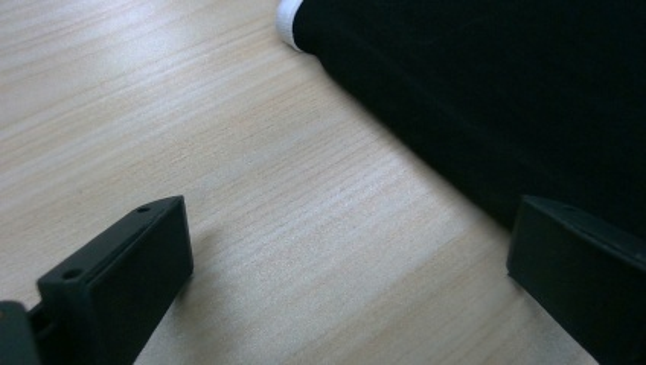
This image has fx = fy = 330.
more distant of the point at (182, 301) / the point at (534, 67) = the point at (534, 67)
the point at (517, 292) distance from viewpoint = 9.6 cm
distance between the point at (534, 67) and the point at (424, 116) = 6.9 cm
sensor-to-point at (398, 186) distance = 11.2 cm
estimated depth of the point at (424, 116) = 10.7 cm
